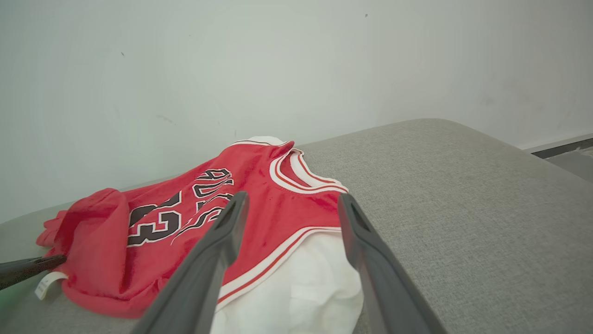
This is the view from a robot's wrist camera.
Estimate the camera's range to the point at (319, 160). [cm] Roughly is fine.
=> The point at (319, 160) sits about 35 cm away.
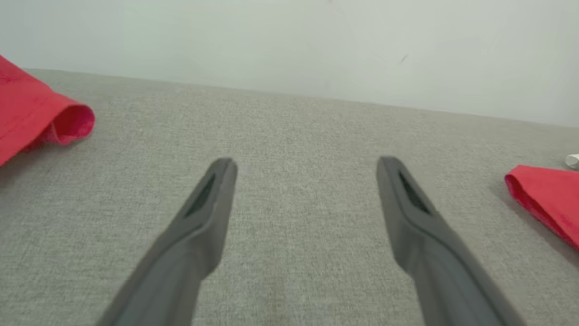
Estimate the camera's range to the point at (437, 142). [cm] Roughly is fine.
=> The point at (437, 142) sits about 33 cm away.
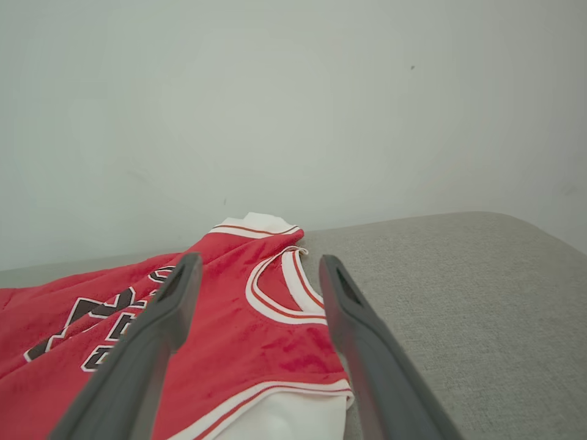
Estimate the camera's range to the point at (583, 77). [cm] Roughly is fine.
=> The point at (583, 77) sits about 53 cm away.
